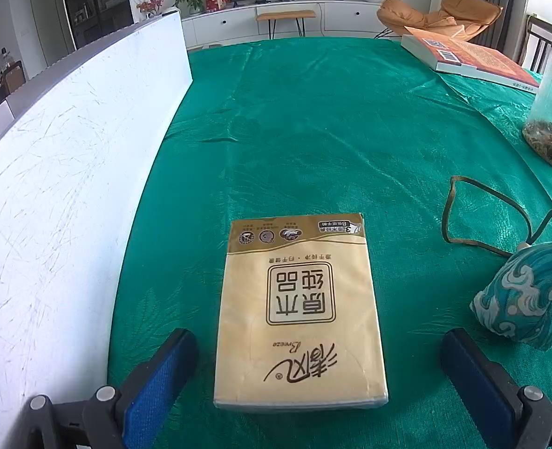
Out of the orange book at 467,57 and the yellow tissue pack at 300,315, which is closer in?
The yellow tissue pack.
Out of the spot at pixel 467,173 and the teal patterned pouch at 528,297, which is closer in?
The teal patterned pouch at 528,297.
Out of the spot at pixel 197,103 and the spot at pixel 466,279, which is closer in?
The spot at pixel 466,279.
Out of the spot at pixel 120,49 and the spot at pixel 398,18, which is closer in?
The spot at pixel 120,49.
Let me know whether the spot at pixel 426,195 is farther from the camera than 3.4 inches. Answer yes or no.
Yes.
Where along the depth axis is the spot at pixel 491,228, counting from the camera? Round it.
5 inches.
